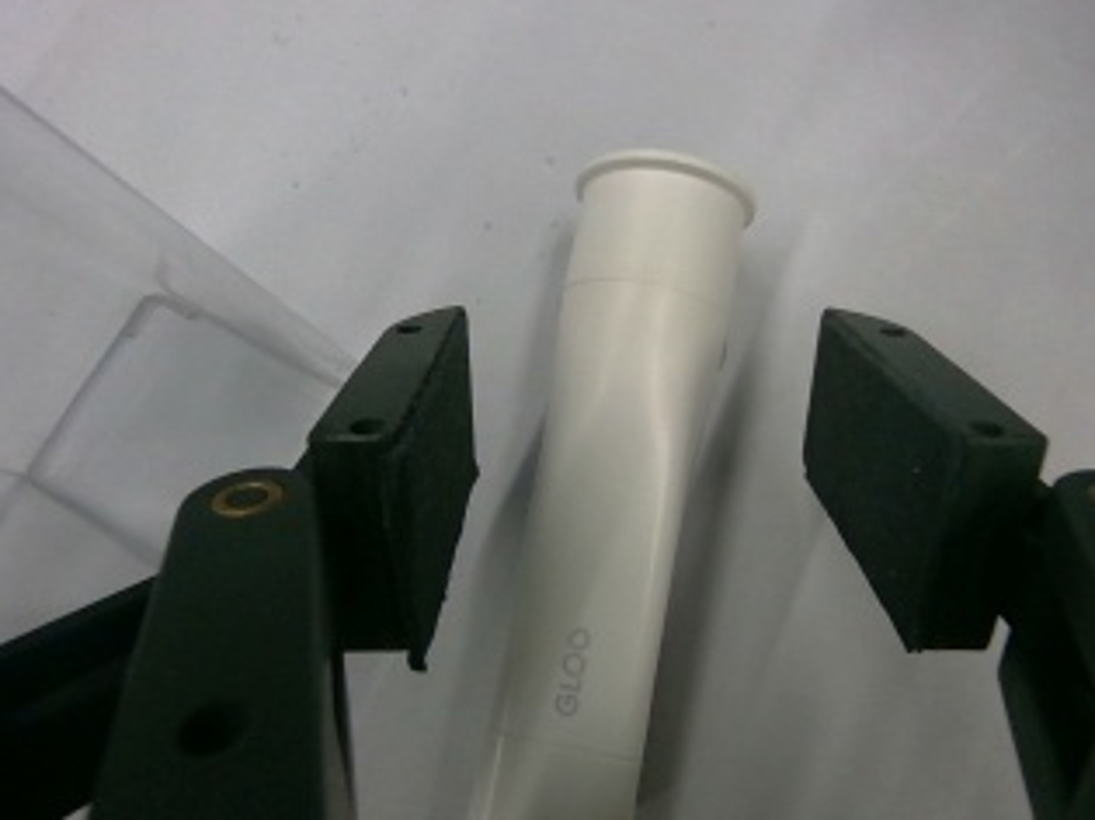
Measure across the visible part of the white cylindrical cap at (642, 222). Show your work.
Actual size ≈ 2.2 cm
Edges: (580, 214), (739, 236)
Size in pixels = √((739 − 580)² + (236 − 214)²) = 161 px
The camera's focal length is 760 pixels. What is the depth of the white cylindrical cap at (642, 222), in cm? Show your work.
Distance = focal length × actual size ÷ size in pixels = 760 × 2.2 ÷ 161 = 10.4 cm
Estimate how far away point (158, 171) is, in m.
0.142
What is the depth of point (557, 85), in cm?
13.6
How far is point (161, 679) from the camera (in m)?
0.049
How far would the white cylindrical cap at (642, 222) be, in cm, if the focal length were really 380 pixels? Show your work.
Distance = focal length × actual size ÷ size in pixels = 380 × 2.2 ÷ 161 = 5.2 cm
